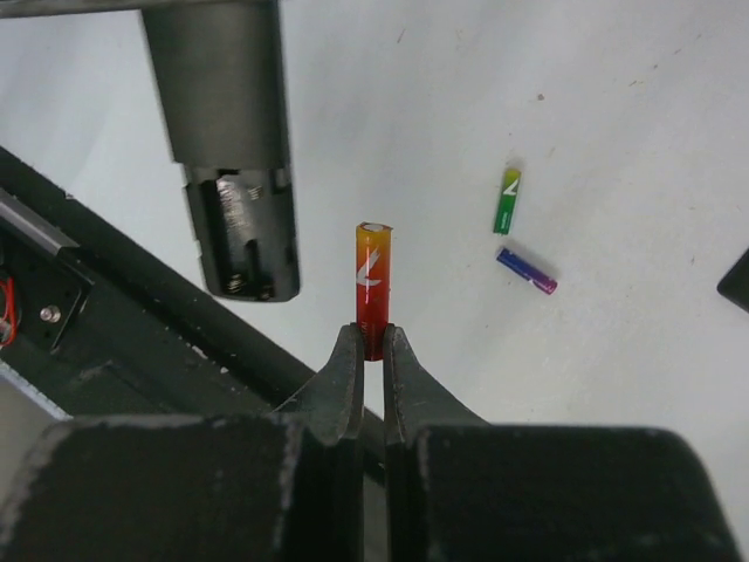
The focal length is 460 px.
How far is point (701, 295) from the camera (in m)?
0.290
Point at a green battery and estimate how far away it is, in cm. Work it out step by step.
Pixel: (510, 184)
Edge pixels: (500, 233), (513, 168)
Size in the image = sqrt((513 - 500)**2 + (233 - 168)**2) = 66 px
True size ~ 4.3 cm
Depth = focal length * true size / size in the image = 460 * 4.3 / 66 = 30.0 cm
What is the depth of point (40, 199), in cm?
38.6
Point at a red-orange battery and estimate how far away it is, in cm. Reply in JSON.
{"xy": [372, 237], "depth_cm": 13.0}
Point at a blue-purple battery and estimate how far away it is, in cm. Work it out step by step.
Pixel: (508, 258)
Edge pixels: (500, 253), (553, 288)
Size in the image = sqrt((553 - 500)**2 + (288 - 253)**2) = 64 px
True size ~ 4.2 cm
Depth = focal length * true size / size in the image = 460 * 4.2 / 64 = 30.2 cm
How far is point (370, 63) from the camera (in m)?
0.321
